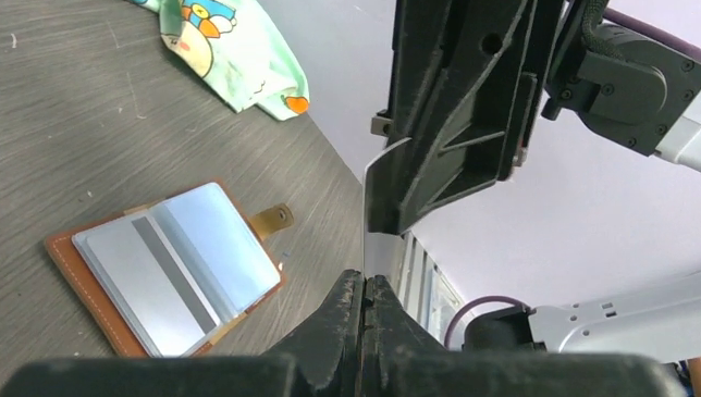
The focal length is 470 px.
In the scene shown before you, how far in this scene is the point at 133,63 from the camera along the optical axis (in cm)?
39.8

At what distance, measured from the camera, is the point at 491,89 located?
206 millimetres

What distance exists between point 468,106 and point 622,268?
2.057 feet

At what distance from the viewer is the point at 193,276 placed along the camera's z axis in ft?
1.035

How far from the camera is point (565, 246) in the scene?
696 millimetres

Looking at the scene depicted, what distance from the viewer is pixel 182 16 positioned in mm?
442

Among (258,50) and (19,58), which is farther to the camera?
(258,50)

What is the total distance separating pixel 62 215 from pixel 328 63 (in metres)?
0.424

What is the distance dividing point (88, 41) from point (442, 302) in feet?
1.739

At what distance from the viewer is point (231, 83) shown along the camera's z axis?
0.474 m

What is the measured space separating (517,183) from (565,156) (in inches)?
2.89

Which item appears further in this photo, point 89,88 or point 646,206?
point 646,206

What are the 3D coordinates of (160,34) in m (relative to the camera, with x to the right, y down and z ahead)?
(-0.176, -0.152, 0.451)

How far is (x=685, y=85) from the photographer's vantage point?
0.843 feet

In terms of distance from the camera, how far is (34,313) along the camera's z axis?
0.235 m

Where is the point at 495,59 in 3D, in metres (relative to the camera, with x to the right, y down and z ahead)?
(0.056, -0.054, 0.182)

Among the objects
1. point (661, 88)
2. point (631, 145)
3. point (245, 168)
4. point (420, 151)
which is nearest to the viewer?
point (420, 151)

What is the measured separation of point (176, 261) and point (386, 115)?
0.169 m

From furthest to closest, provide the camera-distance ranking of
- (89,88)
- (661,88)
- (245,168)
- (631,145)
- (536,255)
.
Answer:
1. (536,255)
2. (245,168)
3. (89,88)
4. (631,145)
5. (661,88)

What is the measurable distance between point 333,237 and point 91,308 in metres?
0.300

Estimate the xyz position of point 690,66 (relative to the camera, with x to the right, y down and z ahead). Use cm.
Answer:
(18.6, -7.2, 25.2)

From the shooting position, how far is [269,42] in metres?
0.555

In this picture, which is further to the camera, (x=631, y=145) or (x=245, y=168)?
(x=245, y=168)
